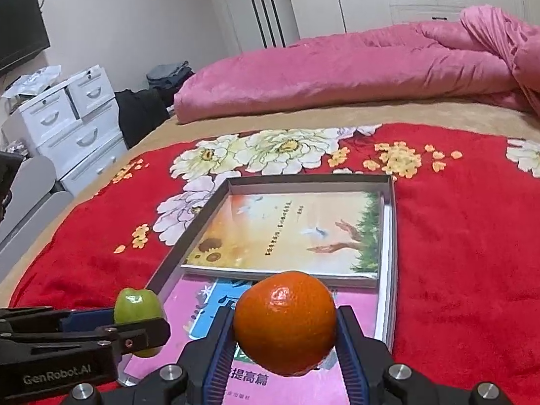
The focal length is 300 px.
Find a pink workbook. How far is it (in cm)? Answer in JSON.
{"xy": [310, 401], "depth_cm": 19.3}
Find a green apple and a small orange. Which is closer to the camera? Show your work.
Green apple: pixel (135, 305), depth ≈ 18.0 cm
Small orange: pixel (285, 317), depth ≈ 10.0 cm
Comparison: 10.0 < 18.0
Answer: small orange
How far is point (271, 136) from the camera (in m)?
0.530
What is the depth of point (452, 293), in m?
0.227
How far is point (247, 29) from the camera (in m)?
2.763
